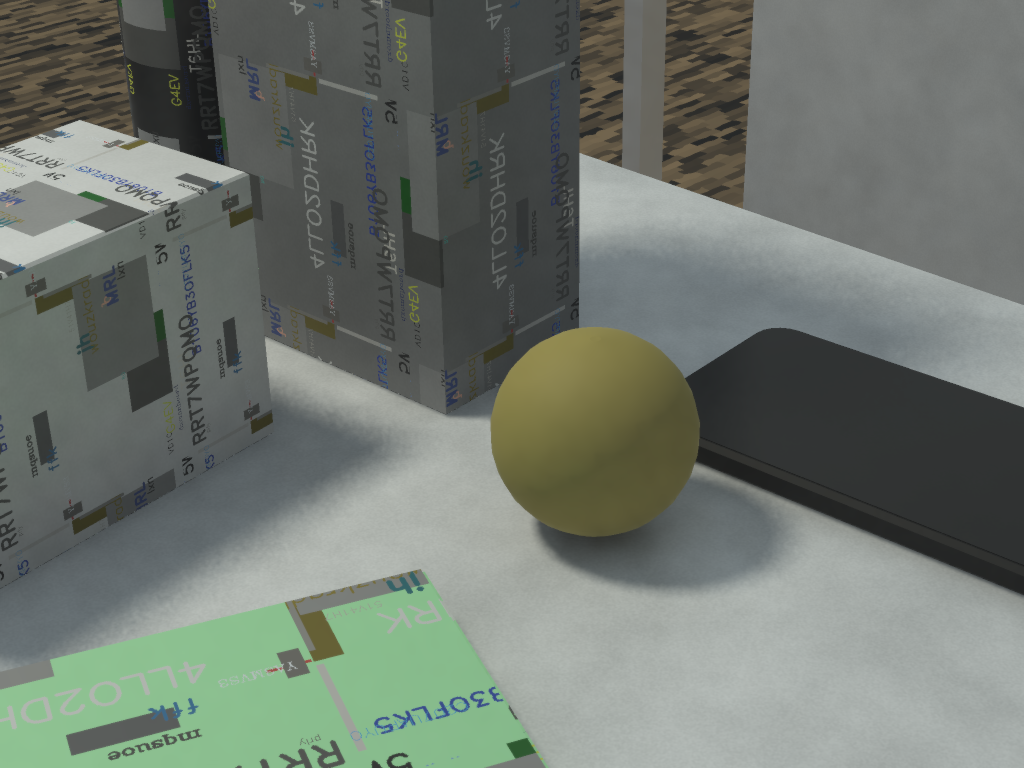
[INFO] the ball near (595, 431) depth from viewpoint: 42 centimeters.
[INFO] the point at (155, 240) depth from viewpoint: 44 centimeters.
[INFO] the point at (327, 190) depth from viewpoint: 51 centimeters.
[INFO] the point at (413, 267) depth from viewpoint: 49 centimeters.
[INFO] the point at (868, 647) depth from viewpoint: 41 centimeters.
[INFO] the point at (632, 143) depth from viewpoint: 243 centimeters.
